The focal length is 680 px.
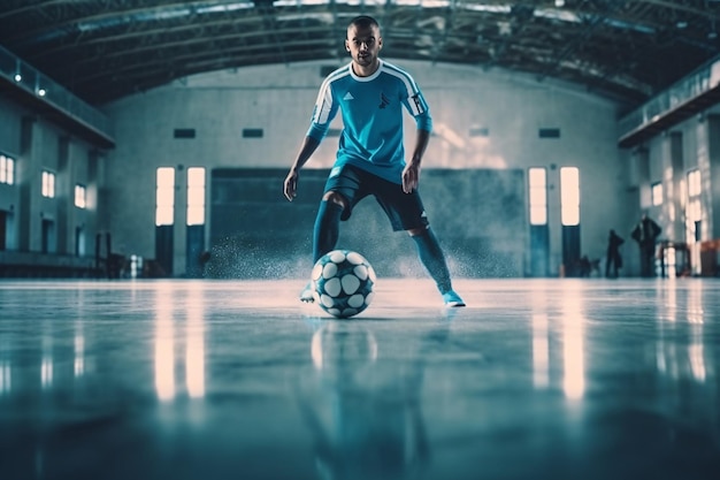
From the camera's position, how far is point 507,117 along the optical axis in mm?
30922

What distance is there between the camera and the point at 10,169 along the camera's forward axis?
24422mm

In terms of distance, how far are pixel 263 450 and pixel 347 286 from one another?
9.44ft

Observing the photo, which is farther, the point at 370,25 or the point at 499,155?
the point at 499,155

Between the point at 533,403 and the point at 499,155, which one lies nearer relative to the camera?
the point at 533,403

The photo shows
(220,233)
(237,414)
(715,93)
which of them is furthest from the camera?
(220,233)

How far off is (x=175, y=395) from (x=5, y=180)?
2571 cm

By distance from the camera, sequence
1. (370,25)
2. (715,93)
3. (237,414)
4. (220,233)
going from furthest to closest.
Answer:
(220,233)
(715,93)
(370,25)
(237,414)

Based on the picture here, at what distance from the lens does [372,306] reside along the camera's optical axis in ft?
16.5

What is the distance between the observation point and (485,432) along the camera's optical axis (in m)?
0.90

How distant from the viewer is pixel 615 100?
103 ft

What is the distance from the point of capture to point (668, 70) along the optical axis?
90.0ft

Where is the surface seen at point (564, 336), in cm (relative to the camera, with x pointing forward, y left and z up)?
(243, -73, -34)

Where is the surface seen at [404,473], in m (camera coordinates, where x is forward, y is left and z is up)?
(0.73, -0.05, -0.25)

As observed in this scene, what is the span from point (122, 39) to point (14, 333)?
25.7 m

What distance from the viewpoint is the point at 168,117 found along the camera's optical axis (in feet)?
102

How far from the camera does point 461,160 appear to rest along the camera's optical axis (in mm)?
30625

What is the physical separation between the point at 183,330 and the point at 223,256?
2881 cm

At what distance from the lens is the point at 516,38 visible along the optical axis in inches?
1017

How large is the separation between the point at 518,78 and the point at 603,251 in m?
8.73

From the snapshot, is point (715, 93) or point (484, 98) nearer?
point (715, 93)

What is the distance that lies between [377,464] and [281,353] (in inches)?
46.5

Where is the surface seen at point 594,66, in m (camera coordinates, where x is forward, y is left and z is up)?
(28.27, -9.69, 7.19)
